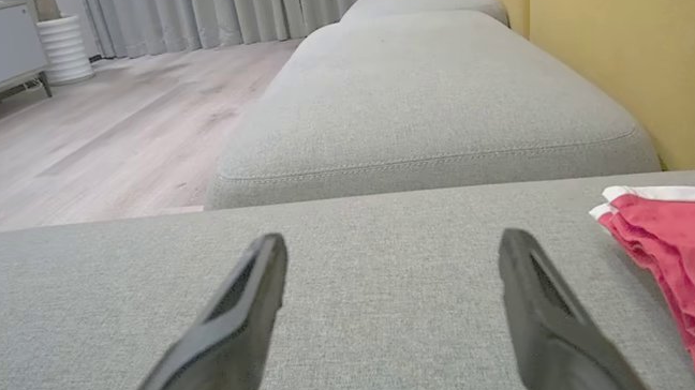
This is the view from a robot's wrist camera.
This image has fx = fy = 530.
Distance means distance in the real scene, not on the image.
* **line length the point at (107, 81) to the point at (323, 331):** 322.7 cm
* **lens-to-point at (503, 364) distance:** 23.5 cm
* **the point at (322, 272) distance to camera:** 32.4 cm
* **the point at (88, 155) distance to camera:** 190.6 cm
